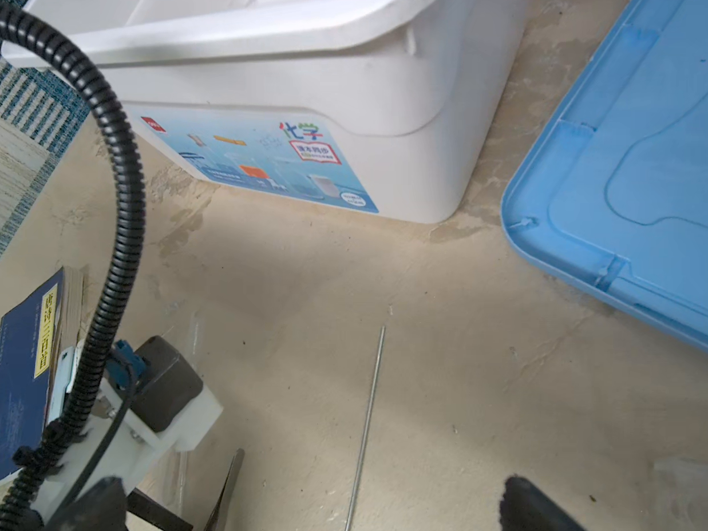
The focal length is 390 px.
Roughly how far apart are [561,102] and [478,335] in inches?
5.81

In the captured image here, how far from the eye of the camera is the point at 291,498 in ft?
0.778

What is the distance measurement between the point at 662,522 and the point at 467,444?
8.4 cm

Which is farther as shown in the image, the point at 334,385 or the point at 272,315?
the point at 272,315

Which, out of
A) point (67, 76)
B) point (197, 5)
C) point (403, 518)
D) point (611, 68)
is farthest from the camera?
point (197, 5)

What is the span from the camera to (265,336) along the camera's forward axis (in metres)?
0.291

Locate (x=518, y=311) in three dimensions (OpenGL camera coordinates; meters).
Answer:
(0.095, -0.026, -0.239)

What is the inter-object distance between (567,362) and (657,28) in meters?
0.211

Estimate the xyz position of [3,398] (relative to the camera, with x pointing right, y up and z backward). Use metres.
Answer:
(-0.362, -0.129, -0.357)

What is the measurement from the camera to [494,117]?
0.298 m

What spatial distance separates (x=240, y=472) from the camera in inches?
10.03

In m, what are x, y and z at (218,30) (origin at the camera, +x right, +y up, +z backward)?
(-0.053, 0.084, -0.147)

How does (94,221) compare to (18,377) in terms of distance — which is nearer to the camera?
(18,377)

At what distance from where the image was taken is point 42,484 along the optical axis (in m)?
0.136

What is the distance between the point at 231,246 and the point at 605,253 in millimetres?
273

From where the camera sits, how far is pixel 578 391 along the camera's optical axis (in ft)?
0.700

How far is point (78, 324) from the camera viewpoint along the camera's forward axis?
373 mm

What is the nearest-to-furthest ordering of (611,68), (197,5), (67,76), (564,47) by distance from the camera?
(67,76) → (611,68) → (564,47) → (197,5)

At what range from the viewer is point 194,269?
346 mm

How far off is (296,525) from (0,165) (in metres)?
0.642

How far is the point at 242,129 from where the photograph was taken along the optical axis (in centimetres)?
23.4

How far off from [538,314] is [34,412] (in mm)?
428

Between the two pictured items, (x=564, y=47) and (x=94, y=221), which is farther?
(x=94, y=221)
